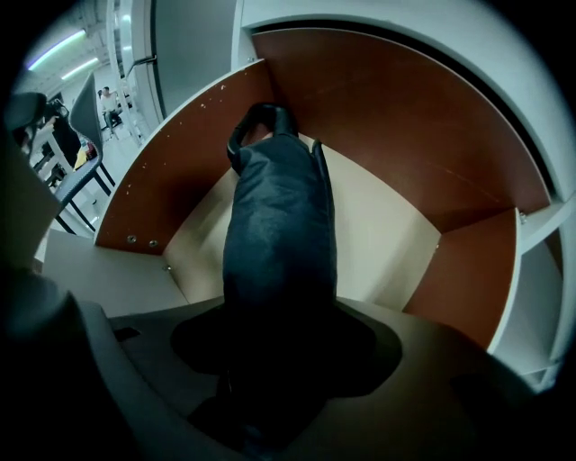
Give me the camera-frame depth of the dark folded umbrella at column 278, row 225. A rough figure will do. I'd estimate 8 centimeters.
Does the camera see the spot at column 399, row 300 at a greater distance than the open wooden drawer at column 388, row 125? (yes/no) Yes
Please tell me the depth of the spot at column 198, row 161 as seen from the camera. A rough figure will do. Close to 13 centimeters.
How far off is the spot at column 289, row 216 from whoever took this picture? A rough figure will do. 8 centimeters.
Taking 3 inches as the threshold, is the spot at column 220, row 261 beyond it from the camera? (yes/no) Yes
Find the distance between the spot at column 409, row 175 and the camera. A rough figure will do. 11 centimeters.
